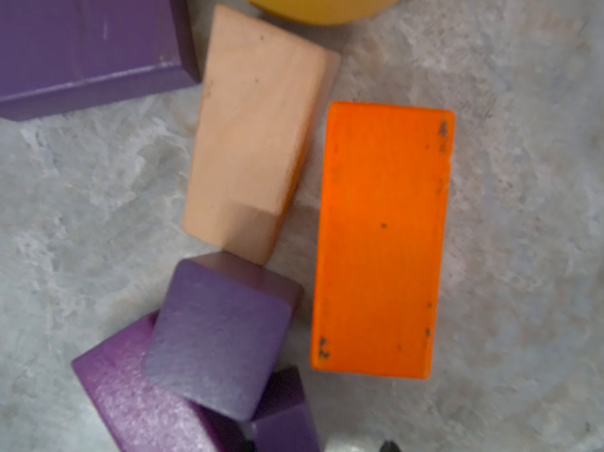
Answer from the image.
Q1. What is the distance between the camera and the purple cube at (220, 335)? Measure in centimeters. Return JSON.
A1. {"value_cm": 9.1}

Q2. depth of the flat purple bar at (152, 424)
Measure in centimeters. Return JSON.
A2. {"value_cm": 10.4}

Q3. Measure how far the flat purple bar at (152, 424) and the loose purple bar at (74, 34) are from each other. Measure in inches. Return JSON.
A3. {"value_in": 4.1}

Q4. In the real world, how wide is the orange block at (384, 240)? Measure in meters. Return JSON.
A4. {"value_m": 0.032}

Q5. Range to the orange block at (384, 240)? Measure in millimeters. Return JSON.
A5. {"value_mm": 90}

